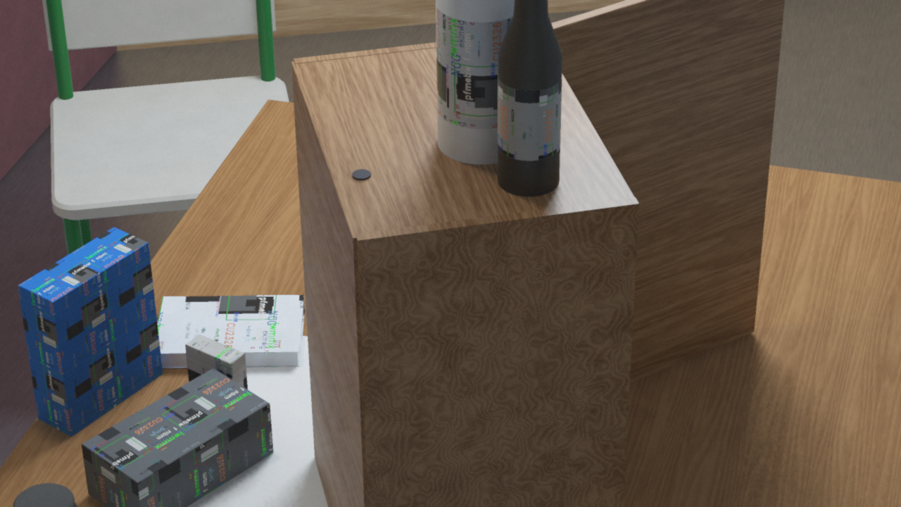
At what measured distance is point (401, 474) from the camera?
201.2 cm

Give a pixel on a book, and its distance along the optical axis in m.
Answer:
(234,327), 2.633 m

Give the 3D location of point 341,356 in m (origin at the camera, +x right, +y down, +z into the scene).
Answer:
(-0.111, 0.106, 2.051)

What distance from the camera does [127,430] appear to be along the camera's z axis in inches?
93.20

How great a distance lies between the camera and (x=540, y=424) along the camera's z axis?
2.018 m

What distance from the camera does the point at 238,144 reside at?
10.115 feet

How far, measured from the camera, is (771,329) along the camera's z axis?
2662 mm

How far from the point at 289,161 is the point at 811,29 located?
2.272 m

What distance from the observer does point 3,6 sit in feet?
14.047

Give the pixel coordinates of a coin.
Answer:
[361, 174]

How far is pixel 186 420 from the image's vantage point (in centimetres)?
238.2

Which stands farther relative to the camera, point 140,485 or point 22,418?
point 22,418

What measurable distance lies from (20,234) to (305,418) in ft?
6.094

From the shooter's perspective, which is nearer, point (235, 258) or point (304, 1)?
point (235, 258)

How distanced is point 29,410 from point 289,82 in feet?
4.341

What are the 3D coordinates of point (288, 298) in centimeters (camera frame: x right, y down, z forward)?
(-21.7, 6.1, 268.7)

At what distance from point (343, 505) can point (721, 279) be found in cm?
63.5

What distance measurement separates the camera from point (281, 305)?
267.4 cm

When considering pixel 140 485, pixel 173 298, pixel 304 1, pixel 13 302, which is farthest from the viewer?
pixel 304 1
